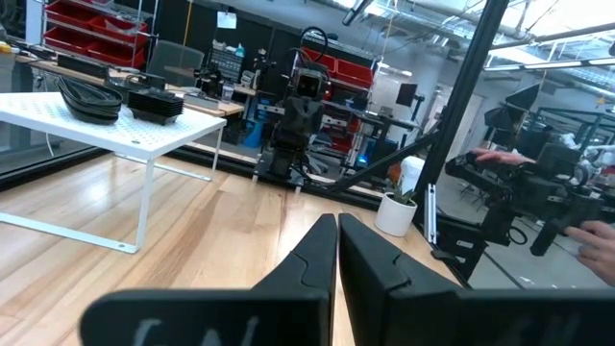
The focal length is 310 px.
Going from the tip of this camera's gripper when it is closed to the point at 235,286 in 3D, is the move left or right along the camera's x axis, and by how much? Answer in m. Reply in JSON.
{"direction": "left", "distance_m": 0.101}

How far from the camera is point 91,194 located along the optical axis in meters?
0.484

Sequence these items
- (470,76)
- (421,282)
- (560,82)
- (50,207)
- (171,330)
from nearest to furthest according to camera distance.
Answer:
1. (171,330)
2. (421,282)
3. (50,207)
4. (470,76)
5. (560,82)

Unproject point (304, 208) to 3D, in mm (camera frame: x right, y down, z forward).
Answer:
(-13, 69, 684)

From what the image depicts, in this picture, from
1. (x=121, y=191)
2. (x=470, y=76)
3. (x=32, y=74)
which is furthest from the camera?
(x=32, y=74)

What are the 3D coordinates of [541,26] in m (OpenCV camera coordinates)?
(2.716, -1.761, 3.614)

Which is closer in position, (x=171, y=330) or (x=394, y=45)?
(x=171, y=330)

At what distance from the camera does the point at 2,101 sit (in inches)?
13.86

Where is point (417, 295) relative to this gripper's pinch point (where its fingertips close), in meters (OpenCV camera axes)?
(0.009, 0.002, -0.054)

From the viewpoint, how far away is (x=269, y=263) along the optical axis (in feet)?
1.470

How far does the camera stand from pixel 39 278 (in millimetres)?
309

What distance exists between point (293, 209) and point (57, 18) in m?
3.812

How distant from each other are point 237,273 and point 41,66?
221.1cm

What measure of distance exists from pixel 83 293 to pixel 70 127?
0.177 meters

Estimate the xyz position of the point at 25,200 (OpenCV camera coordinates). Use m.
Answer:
(-0.391, 0.033, 0.423)

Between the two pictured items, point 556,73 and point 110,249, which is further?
point 556,73

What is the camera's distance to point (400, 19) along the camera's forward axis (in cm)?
385.2

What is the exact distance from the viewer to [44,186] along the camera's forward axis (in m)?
0.467

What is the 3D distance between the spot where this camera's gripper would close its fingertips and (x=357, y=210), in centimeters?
66.8

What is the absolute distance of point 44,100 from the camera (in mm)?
399

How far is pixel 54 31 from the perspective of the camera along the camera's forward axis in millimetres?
3118

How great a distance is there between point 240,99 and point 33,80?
1452 mm

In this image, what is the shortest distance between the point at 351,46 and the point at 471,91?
11.460 feet

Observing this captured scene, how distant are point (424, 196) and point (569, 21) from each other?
416.1cm

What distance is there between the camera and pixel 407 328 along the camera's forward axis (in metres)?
0.051

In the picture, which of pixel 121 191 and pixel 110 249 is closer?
pixel 110 249

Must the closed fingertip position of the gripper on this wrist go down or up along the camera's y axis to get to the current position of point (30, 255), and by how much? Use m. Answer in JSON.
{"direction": "down", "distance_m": 0.066}
